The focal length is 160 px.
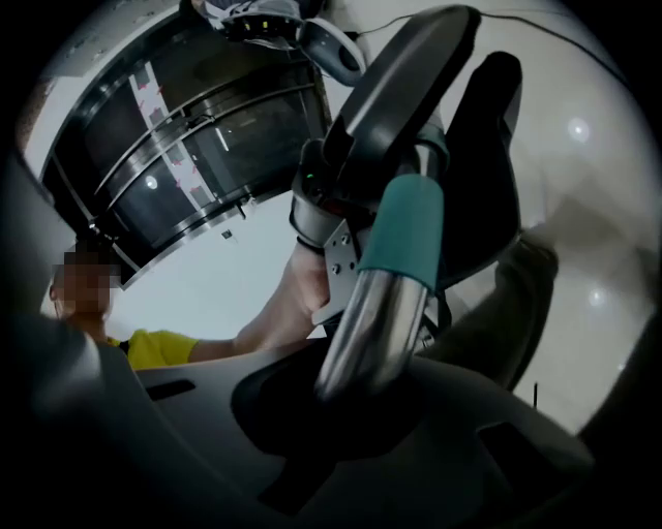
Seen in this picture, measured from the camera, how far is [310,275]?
16.0 cm

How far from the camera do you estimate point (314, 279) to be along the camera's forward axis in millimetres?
159

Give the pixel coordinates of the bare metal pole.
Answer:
[367, 332]

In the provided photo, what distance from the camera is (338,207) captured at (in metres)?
0.12
